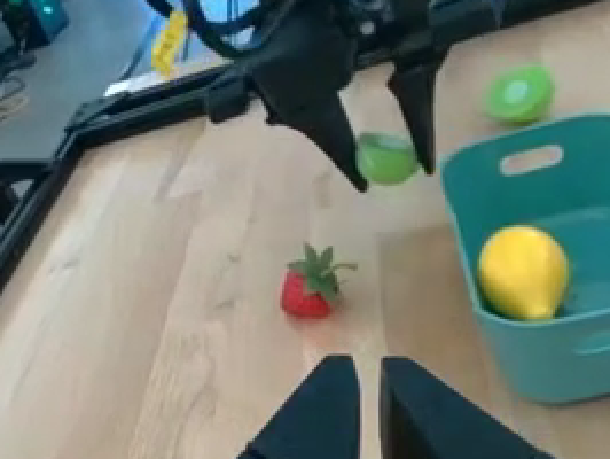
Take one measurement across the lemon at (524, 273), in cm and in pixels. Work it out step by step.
Actual span ≈ 4.3 cm
Edges: (475, 273), (569, 273)
Apparent span = 569 - 475 = 94 px
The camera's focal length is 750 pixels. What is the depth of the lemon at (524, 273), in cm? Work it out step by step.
Distance = focal length × actual span / apparent span = 750 × 4.3 / 94 = 34.3 cm
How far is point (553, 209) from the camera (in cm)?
41.9
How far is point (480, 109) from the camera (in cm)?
56.1
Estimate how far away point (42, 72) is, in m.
4.149
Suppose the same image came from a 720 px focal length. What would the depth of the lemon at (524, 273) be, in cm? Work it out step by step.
Distance = focal length × actual span / apparent span = 720 × 4.3 / 94 = 32.9 cm
